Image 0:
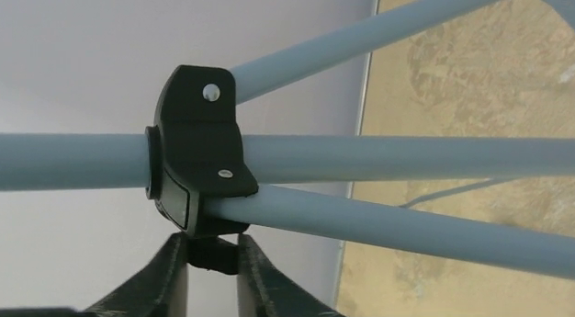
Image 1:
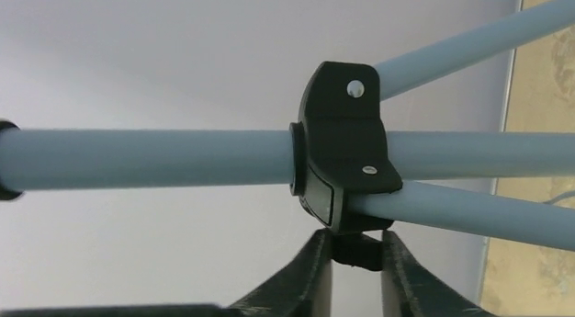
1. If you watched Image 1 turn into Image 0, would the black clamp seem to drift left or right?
left
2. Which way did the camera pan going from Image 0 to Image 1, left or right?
left
